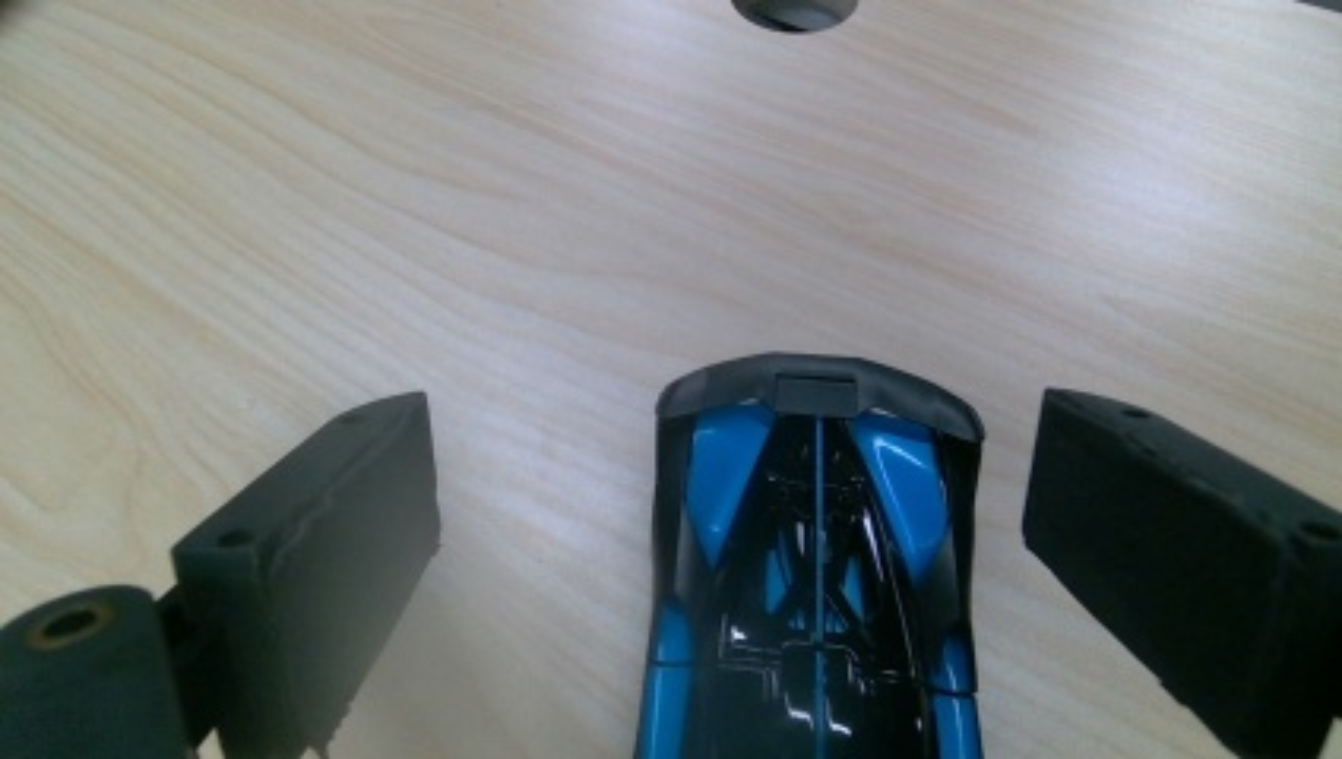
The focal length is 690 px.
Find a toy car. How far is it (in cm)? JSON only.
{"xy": [818, 450], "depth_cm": 13.9}
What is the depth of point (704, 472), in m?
0.140
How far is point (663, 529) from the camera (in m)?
0.140
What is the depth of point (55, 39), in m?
0.267
